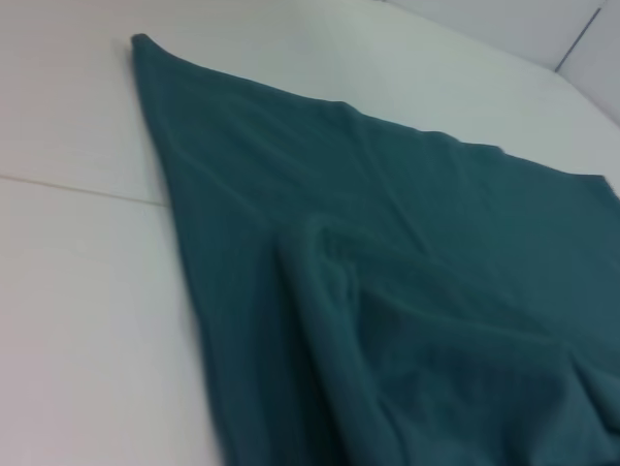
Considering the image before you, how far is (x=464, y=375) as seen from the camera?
33.2cm

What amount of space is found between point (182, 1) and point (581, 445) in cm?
47.5

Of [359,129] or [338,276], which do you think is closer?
[338,276]

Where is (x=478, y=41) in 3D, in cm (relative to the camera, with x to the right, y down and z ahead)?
(26.7, -30.4, 101.5)

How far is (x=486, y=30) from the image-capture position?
3.337 feet

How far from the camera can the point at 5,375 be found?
0.719 ft

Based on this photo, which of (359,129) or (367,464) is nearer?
(367,464)

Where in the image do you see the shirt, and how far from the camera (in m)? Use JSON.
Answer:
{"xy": [411, 293], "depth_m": 0.369}

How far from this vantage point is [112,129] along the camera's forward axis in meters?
0.36

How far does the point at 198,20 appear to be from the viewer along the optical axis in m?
0.56

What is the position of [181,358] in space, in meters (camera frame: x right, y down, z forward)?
(-0.053, 0.052, 0.260)

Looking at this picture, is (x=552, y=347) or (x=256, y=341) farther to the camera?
(x=552, y=347)

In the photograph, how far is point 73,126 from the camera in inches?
13.79

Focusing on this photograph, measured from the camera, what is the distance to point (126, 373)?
0.24 metres

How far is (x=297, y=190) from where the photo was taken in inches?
15.86

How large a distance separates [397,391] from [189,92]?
0.831 feet

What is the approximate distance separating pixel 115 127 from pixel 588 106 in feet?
2.80

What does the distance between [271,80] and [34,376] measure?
0.36 m
